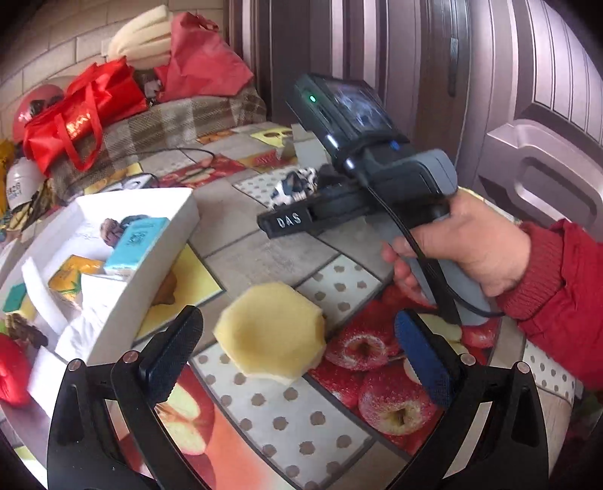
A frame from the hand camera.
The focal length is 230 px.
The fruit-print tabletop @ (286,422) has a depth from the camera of 10.6 centimeters.
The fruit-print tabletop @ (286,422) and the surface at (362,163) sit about 15.3 centimeters from each other.
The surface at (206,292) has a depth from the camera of 17.9 centimeters.
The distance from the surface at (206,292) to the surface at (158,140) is 59.4 centimeters.
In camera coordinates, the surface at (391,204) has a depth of 11.2 centimeters.
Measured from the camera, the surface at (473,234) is 10.2 centimeters away.
